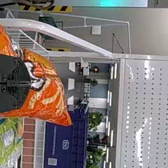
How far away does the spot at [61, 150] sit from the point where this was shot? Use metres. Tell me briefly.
The spot at [61, 150] sits about 1.12 m away.
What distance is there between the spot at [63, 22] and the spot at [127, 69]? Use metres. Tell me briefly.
roughly 1.88 m
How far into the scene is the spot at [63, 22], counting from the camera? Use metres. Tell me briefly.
2.13 m, roughly.
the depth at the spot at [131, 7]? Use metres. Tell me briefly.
Its depth is about 2.09 m.
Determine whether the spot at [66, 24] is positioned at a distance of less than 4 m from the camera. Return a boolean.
True
